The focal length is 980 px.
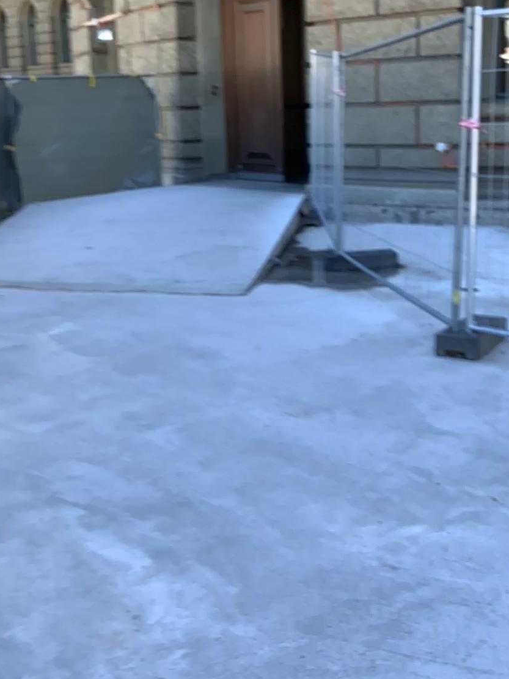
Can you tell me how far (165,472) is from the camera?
394 cm

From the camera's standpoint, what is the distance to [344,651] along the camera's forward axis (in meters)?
2.63

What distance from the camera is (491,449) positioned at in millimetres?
4158

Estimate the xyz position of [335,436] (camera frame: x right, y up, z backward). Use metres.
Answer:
(0.36, -0.43, -4.35)

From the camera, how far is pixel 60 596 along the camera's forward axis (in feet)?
9.68

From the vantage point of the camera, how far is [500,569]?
10.1 feet

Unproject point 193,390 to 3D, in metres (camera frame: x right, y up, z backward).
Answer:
(-0.31, -0.26, -5.02)

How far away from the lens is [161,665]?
8.47ft

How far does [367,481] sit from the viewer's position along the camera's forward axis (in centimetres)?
383

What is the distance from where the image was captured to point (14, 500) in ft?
12.1

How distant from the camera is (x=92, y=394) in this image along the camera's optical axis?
4965 millimetres
